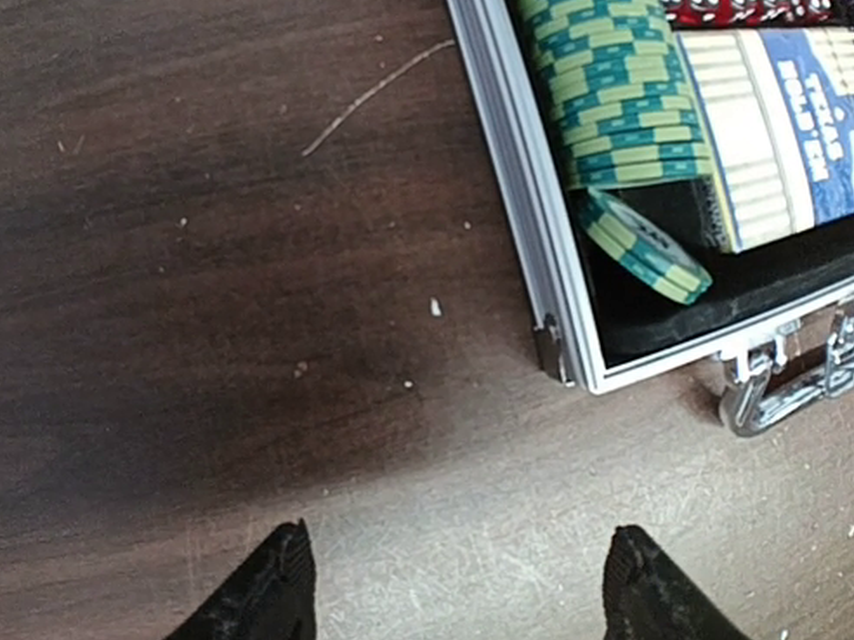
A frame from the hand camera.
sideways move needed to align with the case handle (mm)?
right 88 mm
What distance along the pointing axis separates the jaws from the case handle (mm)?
59 mm
